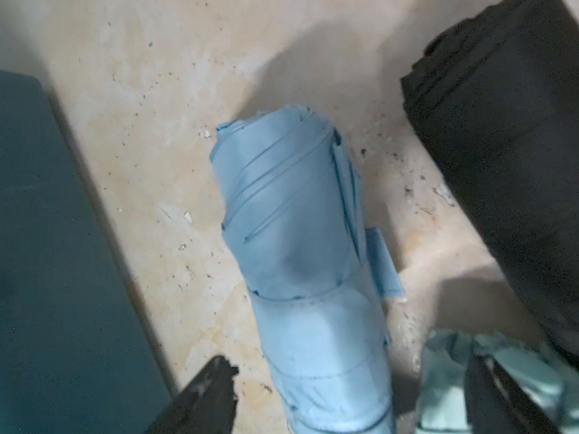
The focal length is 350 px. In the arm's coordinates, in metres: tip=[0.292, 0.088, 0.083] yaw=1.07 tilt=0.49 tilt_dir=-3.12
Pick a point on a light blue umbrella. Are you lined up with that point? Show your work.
Light blue umbrella: at (316, 268)
Going straight down, the gripper lands at: (361, 325)
Offset right in the picture ≈ -0.014 m
Offset up in the picture ≈ 0.020 m
Picture right, in the arm's axes = (cos(yaw), sin(yaw)) = (cos(1.07), sin(1.07)) = (0.480, 0.877)
Picture up, in the arm's axes = (-sin(yaw), cos(yaw)) = (-0.877, 0.480)
Move = offset right * picture right + offset up * picture up = -0.014 * (0.480, 0.877) + 0.020 * (-0.877, 0.480) = (-0.024, -0.003) m
New position = tip + move = (0.292, 0.088) + (-0.024, -0.003) = (0.268, 0.085) m
Length of the move = sqrt((-0.024)^2 + (-0.003)^2) = 0.024 m
Lined up (within 0.02 m)? 0.024 >= 0.02, so no
